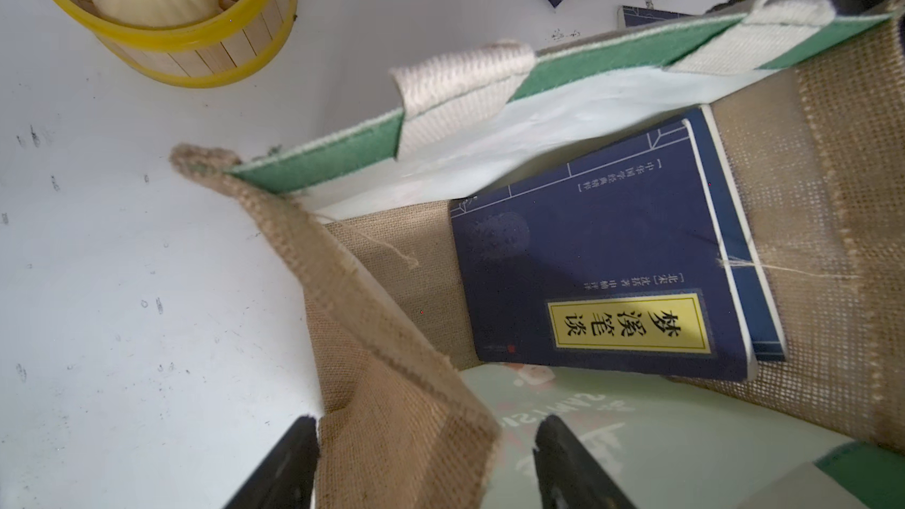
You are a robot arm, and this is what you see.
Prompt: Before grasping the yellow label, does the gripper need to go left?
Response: no

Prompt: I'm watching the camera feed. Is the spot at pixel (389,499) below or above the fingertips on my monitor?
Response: The spot at pixel (389,499) appears below the fingertips in the 2D image.

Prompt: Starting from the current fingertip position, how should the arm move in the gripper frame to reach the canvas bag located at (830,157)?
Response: The fingertips need to go 175 mm right, 43 mm up and 89 mm forward.

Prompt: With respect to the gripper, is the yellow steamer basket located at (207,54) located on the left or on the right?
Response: Left, as far as I can tell.

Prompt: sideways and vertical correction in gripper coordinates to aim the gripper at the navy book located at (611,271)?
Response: Aligning the claw with the navy book located at (611,271) in the gripper frame takes 115 mm right and 35 mm down.

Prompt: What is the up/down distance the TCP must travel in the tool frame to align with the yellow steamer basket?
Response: Roughly 74 mm up.

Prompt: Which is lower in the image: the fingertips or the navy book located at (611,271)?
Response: In the image, the fingertips appear lower than the navy book located at (611,271).

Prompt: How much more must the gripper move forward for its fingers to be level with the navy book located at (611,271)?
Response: Close to 125 mm.

